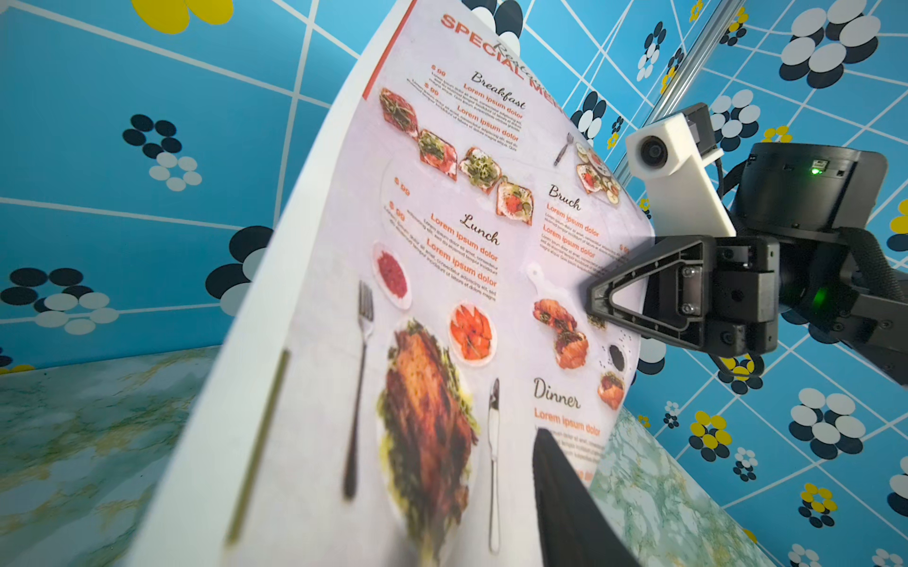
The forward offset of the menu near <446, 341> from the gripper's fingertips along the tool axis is 41 mm.
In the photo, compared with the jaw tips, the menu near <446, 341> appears higher.
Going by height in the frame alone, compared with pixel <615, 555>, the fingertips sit higher.
